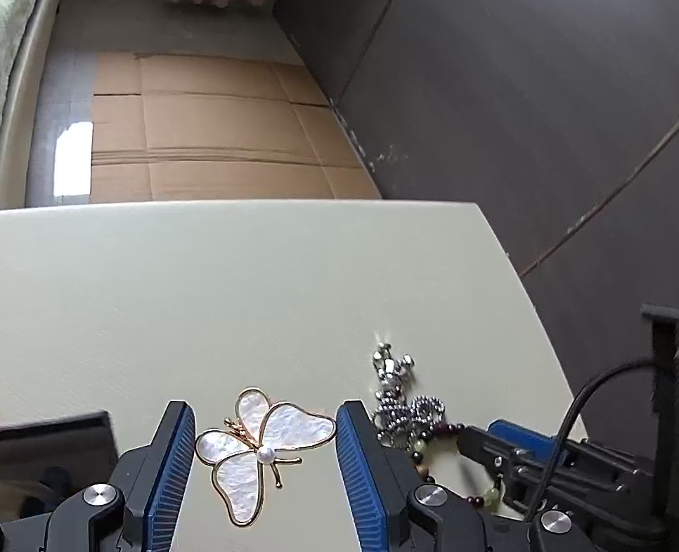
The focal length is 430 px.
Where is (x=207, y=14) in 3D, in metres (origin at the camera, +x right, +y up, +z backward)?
(-0.438, 0.968, -1.323)

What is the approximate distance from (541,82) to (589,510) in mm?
723

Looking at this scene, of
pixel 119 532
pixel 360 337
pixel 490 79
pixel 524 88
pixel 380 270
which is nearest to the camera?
pixel 119 532

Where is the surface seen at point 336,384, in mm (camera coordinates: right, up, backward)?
(-1, -60, -237)

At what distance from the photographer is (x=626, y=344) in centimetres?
56.4

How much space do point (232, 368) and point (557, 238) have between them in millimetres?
640

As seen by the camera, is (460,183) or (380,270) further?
(460,183)

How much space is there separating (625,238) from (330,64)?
0.982m

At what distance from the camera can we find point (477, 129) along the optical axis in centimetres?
79.7

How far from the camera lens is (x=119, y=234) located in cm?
22.7

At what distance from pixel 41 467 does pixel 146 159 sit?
2.760 feet

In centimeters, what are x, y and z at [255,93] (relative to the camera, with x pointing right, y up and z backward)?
(-22.0, 51.9, -113.0)

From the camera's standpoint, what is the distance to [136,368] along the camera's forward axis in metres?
0.191

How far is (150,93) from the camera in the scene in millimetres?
967

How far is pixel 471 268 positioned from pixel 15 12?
64.3 centimetres

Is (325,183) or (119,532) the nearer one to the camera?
(119,532)

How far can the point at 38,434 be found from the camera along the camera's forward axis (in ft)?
0.370

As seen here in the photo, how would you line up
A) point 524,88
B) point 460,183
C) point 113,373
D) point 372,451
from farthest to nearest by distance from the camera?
point 460,183, point 524,88, point 113,373, point 372,451

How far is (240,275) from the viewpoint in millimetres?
248

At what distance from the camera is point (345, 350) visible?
0.826ft

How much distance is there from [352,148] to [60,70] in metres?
0.833

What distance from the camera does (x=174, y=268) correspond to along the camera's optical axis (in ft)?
0.760

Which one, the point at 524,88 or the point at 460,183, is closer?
the point at 524,88
